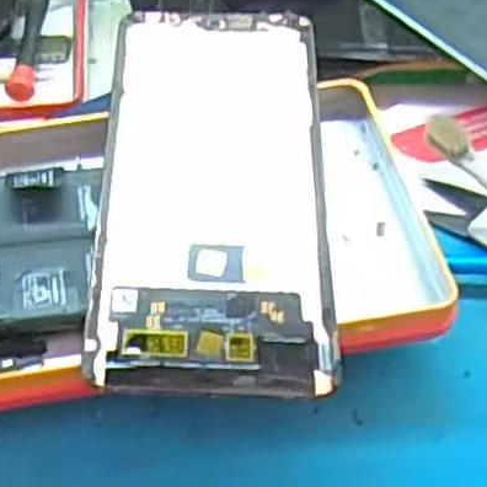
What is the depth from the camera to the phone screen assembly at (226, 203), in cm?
27.8
